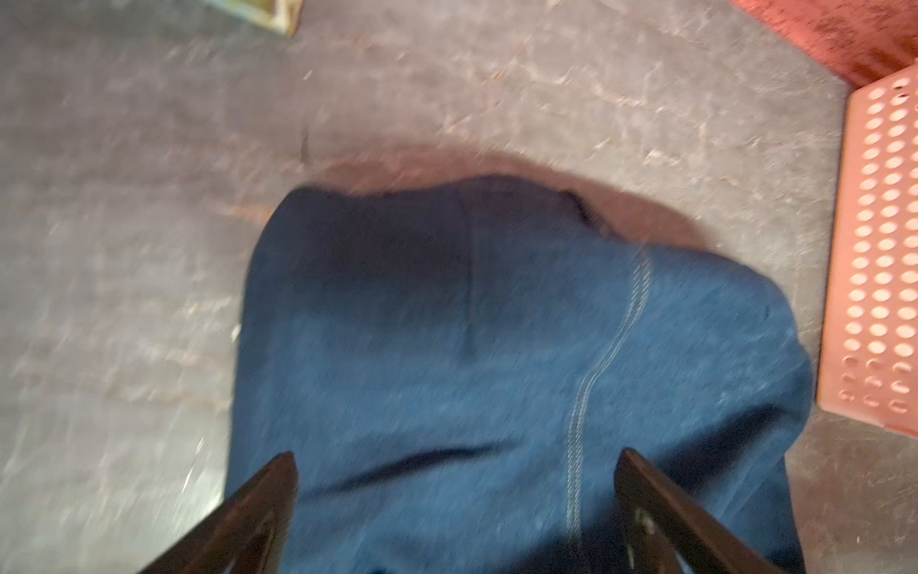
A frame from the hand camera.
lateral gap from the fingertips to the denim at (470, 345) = Right 0.9 centimeters.
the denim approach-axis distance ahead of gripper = 6.9 centimeters.
